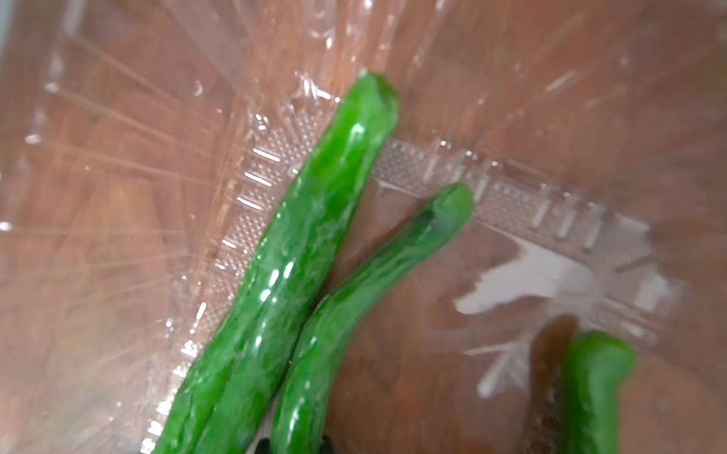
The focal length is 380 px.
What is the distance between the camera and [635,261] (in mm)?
94

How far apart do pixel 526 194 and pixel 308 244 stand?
0.164ft

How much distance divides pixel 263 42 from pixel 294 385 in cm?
7.5

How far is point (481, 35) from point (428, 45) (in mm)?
11

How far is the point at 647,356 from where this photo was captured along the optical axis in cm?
9.5

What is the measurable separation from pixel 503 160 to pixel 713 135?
0.041 meters

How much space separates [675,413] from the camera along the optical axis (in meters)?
0.096

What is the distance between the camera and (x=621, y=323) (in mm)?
95

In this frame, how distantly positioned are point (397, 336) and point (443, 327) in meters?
0.011

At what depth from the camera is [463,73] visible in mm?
92

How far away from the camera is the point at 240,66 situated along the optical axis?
0.090m

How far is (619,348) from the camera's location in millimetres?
88

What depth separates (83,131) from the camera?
3.55 inches

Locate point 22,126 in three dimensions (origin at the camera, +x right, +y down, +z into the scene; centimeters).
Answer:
(-9.1, -2.5, 9.0)

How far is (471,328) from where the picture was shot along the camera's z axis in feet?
0.308

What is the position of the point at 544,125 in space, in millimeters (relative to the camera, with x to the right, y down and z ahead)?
(39, -21, 92)

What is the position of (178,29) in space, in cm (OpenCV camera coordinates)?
(-4.6, -4.5, 9.0)

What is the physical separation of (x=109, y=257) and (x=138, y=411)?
40mm
